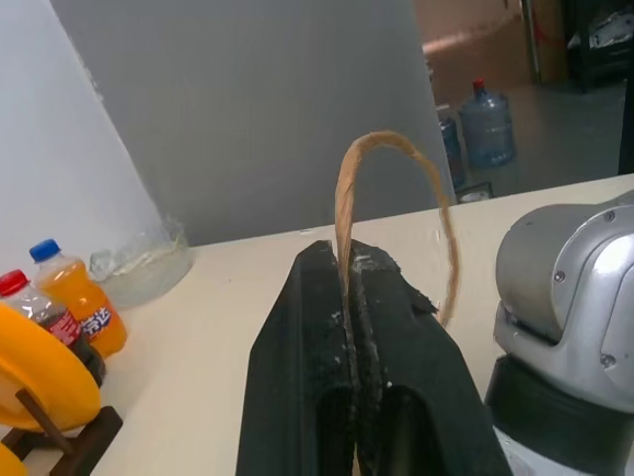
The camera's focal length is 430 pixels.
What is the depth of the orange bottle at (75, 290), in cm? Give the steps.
Actual span ≈ 15.6 cm
Edge pixels: (34, 247), (124, 342)
Span in the image = sqrt((124 - 34)^2 + (342 - 247)^2) = 131 px
Distance = focal length * actual span / span in the image = 430 * 15.6 / 131 = 51.2 cm
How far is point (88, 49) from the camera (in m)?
0.722
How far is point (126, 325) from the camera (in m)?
0.575
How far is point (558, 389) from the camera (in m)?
0.162
